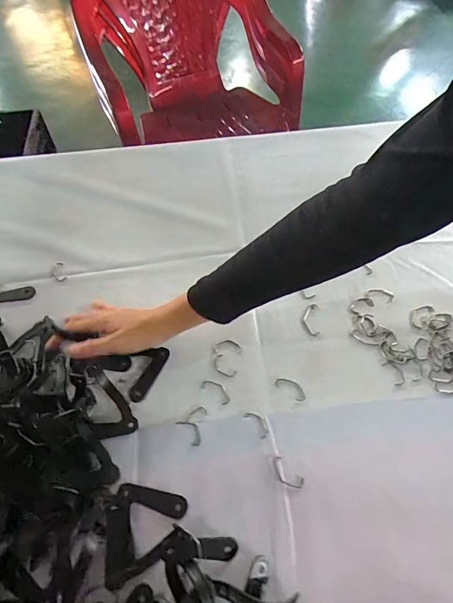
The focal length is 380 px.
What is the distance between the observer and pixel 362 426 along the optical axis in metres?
0.431

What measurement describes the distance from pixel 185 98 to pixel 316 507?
100.3cm

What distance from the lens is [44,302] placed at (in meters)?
0.541

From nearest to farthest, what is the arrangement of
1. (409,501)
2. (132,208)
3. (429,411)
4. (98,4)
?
(409,501), (429,411), (132,208), (98,4)

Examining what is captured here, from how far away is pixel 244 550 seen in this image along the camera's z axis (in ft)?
1.197

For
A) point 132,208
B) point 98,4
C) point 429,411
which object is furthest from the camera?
point 98,4

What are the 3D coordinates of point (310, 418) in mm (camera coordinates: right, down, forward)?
(96, 134, 434)

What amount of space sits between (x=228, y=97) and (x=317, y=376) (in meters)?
0.947

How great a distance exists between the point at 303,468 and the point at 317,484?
0.83 inches

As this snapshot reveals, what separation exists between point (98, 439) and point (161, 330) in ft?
0.457

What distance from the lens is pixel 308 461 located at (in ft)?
1.347

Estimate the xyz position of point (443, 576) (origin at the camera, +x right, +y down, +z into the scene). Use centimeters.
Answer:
(20.4, 26.0, 35.8)

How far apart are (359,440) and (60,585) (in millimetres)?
329

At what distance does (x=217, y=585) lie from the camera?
0.340 meters

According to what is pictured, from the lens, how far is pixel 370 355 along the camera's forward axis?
0.475m

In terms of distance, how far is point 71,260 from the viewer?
1.892ft

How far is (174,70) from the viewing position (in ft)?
3.766

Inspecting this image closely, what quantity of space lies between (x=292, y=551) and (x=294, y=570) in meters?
0.015

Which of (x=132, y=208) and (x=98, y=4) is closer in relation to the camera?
(x=132, y=208)

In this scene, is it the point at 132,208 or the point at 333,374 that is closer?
the point at 333,374

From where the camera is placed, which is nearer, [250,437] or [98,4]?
[250,437]

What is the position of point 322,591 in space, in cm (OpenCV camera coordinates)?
(8.9, 26.7, 35.0)

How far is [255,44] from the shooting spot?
1099mm
